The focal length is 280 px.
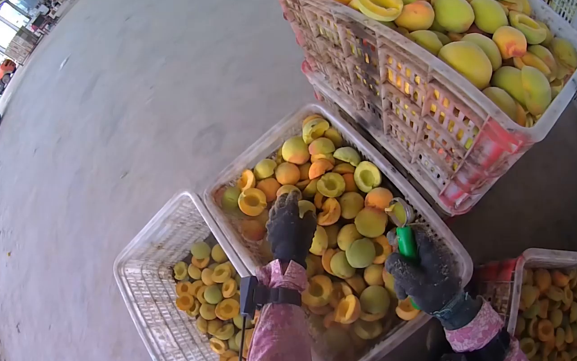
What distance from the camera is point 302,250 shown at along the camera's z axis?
0.465m

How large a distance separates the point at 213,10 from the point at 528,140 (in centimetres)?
180.2

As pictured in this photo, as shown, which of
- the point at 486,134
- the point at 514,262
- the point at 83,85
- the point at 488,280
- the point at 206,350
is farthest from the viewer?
the point at 83,85

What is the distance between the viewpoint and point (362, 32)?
0.328m

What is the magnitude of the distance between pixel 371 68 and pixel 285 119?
0.940 feet

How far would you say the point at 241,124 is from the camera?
104.1 cm

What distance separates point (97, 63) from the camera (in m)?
1.847

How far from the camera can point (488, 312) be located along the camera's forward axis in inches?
8.66

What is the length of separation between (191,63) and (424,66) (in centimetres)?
133.9

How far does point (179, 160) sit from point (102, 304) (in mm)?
766

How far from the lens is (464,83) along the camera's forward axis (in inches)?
9.10

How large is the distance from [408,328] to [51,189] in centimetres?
223.4

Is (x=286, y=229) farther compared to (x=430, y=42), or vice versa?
(x=286, y=229)

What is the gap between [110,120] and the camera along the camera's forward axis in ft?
4.661

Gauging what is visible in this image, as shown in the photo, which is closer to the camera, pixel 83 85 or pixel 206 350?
pixel 206 350

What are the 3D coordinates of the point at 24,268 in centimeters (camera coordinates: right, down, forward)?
(-211.4, 61.0, 135.9)

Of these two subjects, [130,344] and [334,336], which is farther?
[130,344]

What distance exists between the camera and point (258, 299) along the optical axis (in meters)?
0.409

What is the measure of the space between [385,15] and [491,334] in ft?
1.259

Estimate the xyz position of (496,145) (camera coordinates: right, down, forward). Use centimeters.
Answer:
(23.6, -4.9, 24.8)

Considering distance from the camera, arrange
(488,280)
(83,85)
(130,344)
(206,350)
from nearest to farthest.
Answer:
1. (488,280)
2. (206,350)
3. (130,344)
4. (83,85)

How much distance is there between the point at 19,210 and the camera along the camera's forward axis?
5.570 feet

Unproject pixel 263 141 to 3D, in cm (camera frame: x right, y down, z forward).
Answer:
(-5.8, -9.3, 65.3)
